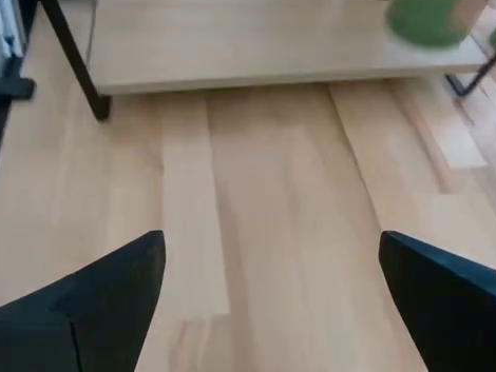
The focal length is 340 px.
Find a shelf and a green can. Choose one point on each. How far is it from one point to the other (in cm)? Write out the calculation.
Shelf: at (269, 61), depth ~ 33.6 cm
Green can: at (427, 16), depth ~ 31.5 cm
Gap across the image ~ 15.0 cm
Depth gap = 33.6 - 31.5 = 2.1 cm
Distance = sqrt(gap across the image**2 + depth gap**2) = sqrt(15.0**2 + 2.1**2) = 15.1 cm
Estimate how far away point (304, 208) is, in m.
0.304
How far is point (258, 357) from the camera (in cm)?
24.1
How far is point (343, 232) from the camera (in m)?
0.294
